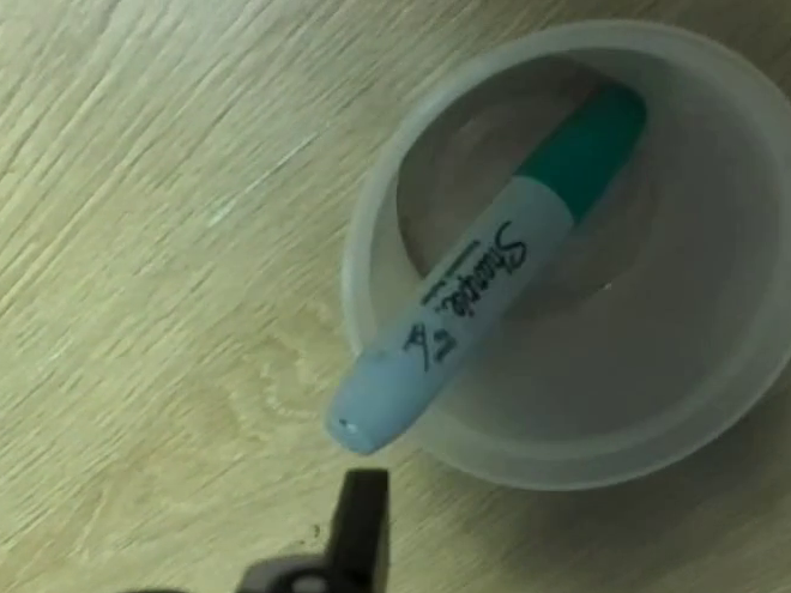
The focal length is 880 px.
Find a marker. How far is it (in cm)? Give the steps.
Pixel: (484, 273)
Edge pixels: (458, 243), (519, 295)
Span in the image = sqrt((519 - 458)^2 + (295 - 243)^2) = 80 px
Actual span ≈ 2.2 cm
Depth = focal length * actual span / span in the image = 880 * 2.2 / 80 = 24.2 cm
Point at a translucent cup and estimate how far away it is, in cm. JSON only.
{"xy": [686, 340], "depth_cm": 28.8}
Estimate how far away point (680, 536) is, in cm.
35.8
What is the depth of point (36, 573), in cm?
33.2
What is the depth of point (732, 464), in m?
0.343
